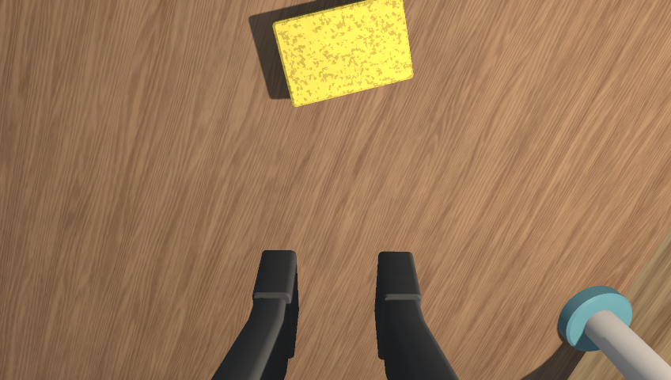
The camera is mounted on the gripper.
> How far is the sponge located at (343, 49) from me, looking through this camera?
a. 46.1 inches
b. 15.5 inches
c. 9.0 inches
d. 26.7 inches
b
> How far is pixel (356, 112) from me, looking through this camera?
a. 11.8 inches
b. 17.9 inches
b
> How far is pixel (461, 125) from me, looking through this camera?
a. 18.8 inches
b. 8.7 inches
a
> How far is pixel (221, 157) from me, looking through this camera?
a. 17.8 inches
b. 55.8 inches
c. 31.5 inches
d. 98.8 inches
a
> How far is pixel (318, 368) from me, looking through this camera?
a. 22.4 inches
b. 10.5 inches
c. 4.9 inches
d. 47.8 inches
a
